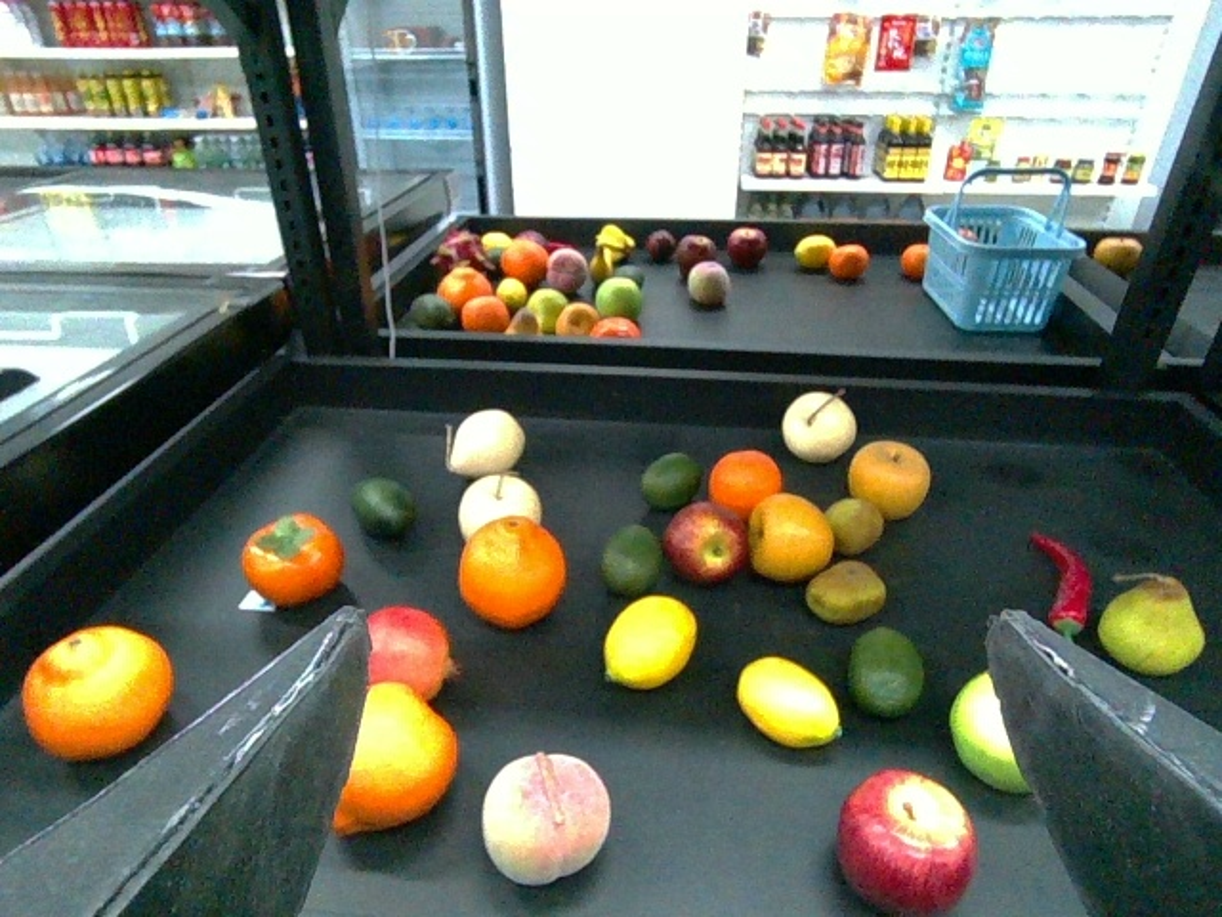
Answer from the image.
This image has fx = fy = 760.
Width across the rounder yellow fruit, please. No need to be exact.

73mm

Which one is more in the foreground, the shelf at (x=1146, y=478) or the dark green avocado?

the dark green avocado

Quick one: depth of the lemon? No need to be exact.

580mm

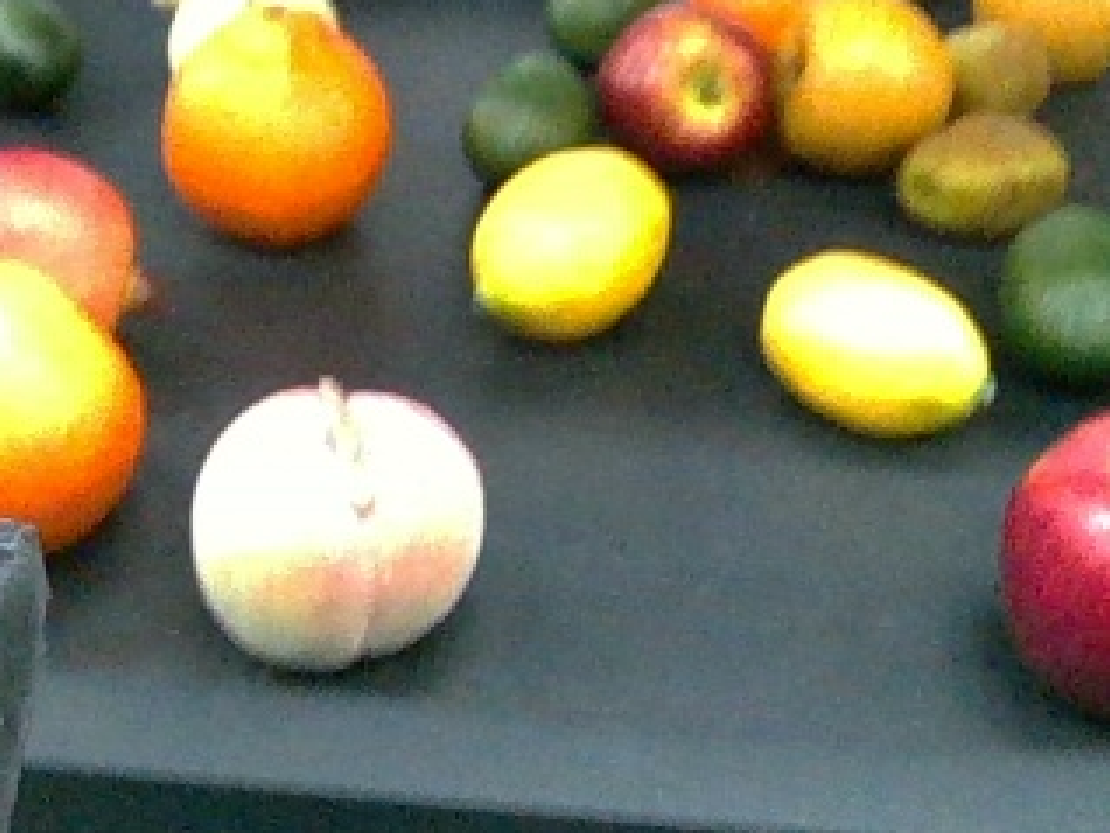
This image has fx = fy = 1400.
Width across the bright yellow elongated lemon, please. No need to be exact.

85mm

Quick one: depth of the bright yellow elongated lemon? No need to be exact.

480mm

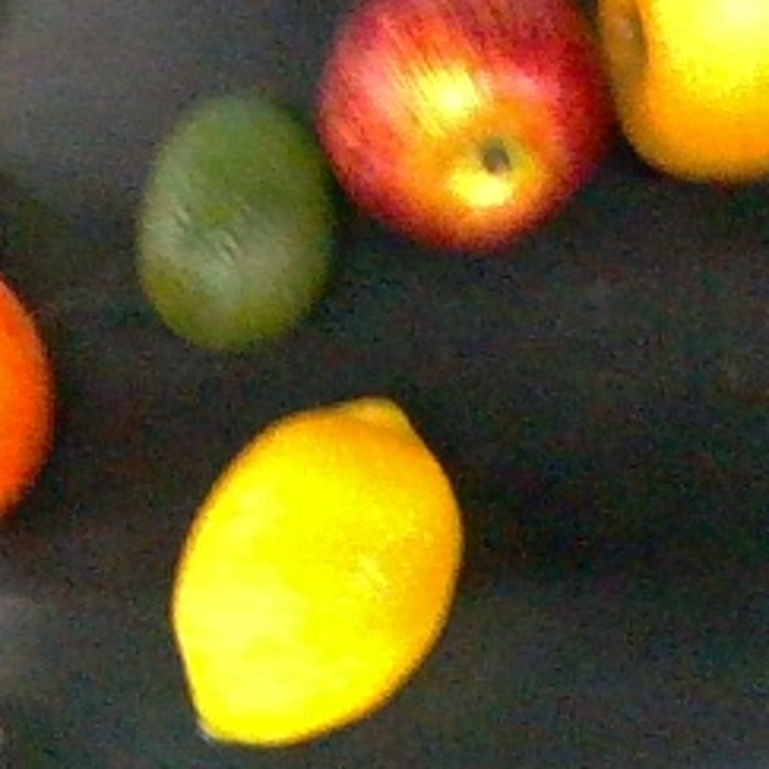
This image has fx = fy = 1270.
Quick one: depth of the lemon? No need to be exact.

299mm

